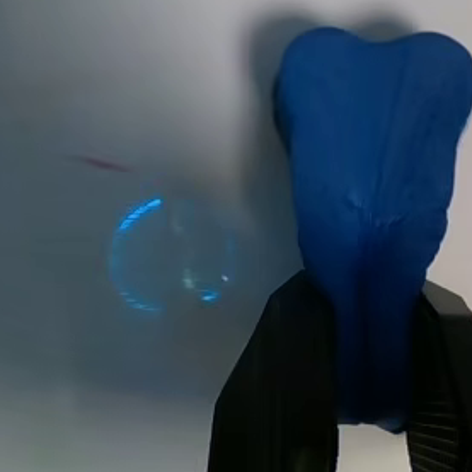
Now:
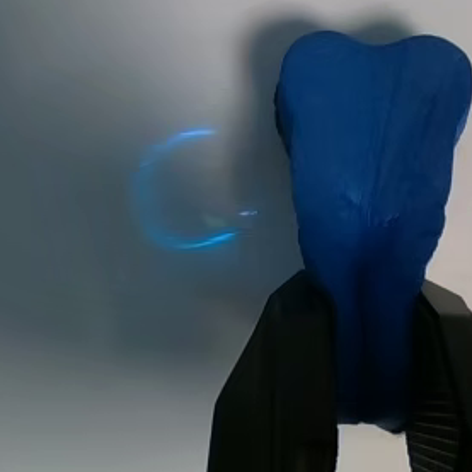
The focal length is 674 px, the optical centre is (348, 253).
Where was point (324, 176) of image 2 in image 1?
moved
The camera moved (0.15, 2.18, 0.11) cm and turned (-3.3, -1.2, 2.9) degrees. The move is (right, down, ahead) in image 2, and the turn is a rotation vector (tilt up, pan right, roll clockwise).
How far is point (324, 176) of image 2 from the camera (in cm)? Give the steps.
Same point in image 1: it moved, so can't triangulate
Depth by eye ≈ 12.1 cm
